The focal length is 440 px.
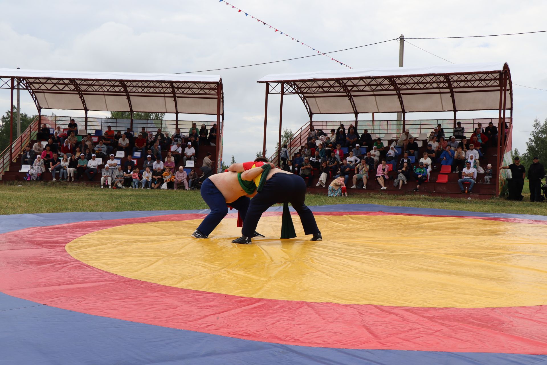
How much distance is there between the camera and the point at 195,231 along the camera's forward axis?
17.3 feet

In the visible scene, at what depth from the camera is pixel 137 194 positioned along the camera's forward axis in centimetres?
1264

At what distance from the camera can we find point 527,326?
7.93 feet

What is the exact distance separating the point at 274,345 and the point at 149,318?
0.81 metres

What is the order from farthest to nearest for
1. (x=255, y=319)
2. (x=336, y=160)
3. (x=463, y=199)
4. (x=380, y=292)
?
1. (x=336, y=160)
2. (x=463, y=199)
3. (x=380, y=292)
4. (x=255, y=319)

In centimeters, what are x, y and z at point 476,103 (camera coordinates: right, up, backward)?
(891, 348, -1916)

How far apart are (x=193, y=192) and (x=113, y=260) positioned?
10.6 metres

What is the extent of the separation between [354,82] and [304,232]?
582 inches

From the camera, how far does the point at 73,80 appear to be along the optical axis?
1853 centimetres

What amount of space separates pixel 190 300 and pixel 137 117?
58584 millimetres

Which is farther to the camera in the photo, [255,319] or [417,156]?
[417,156]

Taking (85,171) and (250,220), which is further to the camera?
(85,171)

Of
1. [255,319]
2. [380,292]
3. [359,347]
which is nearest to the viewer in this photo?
[359,347]

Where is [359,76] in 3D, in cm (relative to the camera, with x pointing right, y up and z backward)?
(304, 372, -1539)

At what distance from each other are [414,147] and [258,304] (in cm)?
1523

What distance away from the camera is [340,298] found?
2910 millimetres

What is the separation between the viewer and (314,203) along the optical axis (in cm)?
1149

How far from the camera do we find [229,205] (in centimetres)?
568

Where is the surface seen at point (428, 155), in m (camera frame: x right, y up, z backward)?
(5.65, 0.97, -15.96)

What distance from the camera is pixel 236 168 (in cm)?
530

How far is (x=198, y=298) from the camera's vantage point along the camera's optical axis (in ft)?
9.48

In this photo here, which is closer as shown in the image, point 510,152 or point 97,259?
point 97,259

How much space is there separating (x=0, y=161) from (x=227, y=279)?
18746mm
